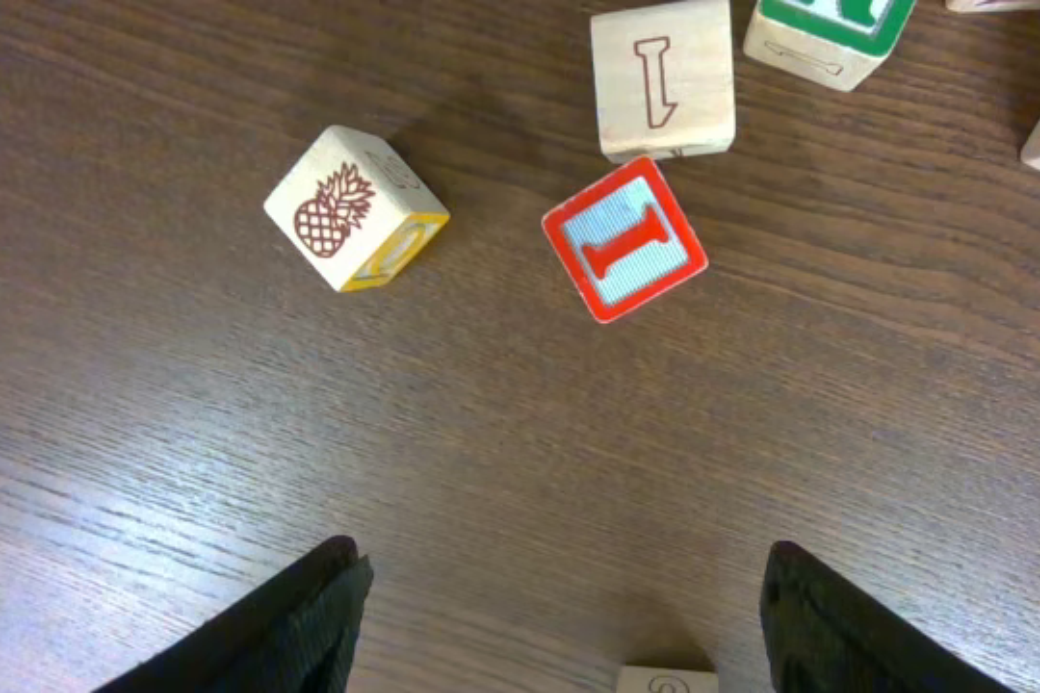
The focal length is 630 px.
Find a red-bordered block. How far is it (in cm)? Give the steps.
Position in the image: (623, 237)
Endpoints: (568, 272), (680, 208)
Apparent size = √((680 - 568)² + (272 - 208)²) = 129 px
Real size ≈ 3.0 cm
Distance from the camera = focal length · real size / apparent size = 630 · 3.0 / 129 = 14.7 cm
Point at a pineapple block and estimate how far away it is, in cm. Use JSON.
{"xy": [353, 205], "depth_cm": 15.7}
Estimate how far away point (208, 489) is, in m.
0.217
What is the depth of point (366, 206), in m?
0.157
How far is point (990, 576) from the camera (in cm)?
17.3
